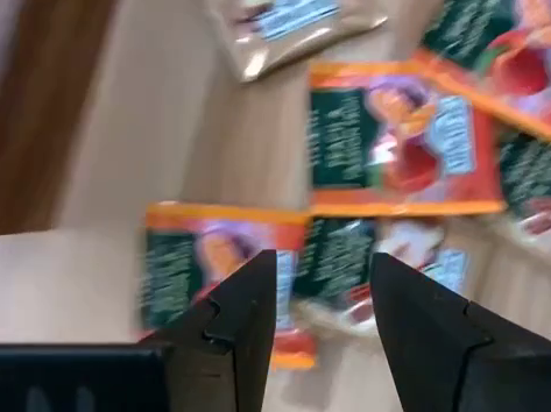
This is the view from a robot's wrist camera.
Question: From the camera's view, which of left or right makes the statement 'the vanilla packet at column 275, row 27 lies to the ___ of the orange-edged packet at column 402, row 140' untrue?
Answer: right

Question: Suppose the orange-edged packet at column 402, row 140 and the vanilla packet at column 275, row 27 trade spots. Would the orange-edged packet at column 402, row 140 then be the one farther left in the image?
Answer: yes

